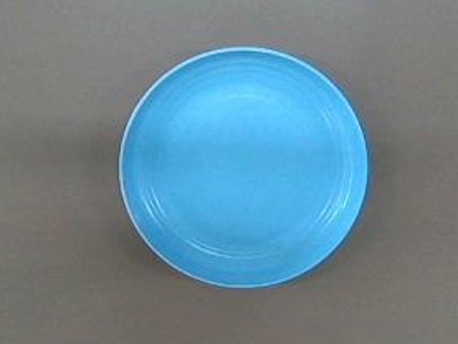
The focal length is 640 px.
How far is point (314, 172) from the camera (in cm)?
52.7
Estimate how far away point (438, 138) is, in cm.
52.9
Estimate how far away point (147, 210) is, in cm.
52.3
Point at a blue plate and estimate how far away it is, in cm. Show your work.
Pixel: (243, 148)
Edges: (119, 167), (366, 167)
Apparent size = 366 - 119 = 247 px
True size ≈ 19.6 cm
Distance = focal length × true size / apparent size = 640 × 19.6 / 247 = 50.8 cm
